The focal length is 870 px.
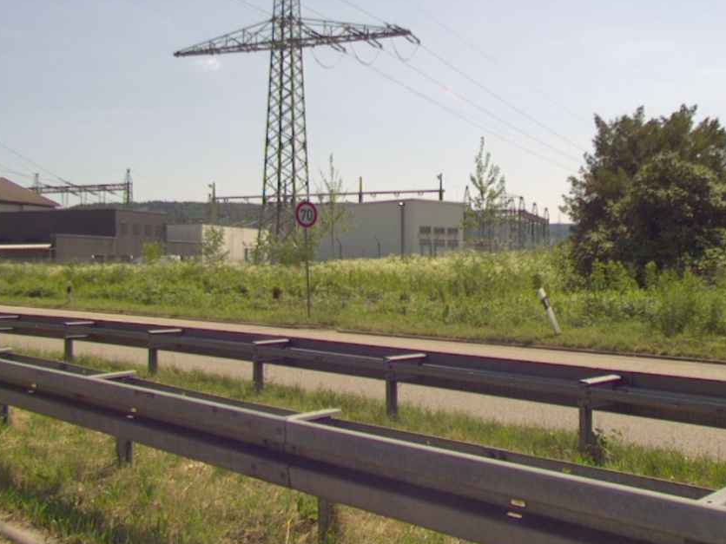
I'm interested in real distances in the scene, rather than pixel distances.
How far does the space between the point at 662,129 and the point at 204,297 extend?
1733 centimetres

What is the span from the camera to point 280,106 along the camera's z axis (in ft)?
199

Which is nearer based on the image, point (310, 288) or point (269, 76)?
point (310, 288)

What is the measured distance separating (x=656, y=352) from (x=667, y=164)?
11.1 metres

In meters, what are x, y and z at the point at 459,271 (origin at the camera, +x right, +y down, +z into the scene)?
(3.15, -0.04, 27.87)

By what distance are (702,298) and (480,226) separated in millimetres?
15940

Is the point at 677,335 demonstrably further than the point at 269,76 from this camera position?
No

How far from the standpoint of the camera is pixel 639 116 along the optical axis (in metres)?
30.3

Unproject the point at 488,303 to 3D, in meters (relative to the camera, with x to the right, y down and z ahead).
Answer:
(3.22, 0.77, 22.14)

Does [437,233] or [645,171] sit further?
[437,233]

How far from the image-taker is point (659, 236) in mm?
27533

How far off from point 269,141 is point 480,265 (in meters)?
35.6

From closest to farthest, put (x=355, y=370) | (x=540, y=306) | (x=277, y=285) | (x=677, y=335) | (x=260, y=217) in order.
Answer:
(x=355, y=370) < (x=677, y=335) < (x=540, y=306) < (x=277, y=285) < (x=260, y=217)

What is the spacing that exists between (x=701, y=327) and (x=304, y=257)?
21.5 meters

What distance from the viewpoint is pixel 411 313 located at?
75.9 ft

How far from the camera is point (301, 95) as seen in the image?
204ft

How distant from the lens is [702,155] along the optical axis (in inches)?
1141

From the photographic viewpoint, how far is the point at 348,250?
4135 cm

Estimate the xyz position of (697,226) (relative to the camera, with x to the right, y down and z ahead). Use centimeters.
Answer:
(964, -128, 2465)

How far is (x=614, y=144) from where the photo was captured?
2935 centimetres

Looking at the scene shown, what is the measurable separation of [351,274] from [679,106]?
13219 millimetres

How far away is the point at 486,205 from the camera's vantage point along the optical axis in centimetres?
3312

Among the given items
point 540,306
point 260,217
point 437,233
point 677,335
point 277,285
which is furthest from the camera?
point 260,217
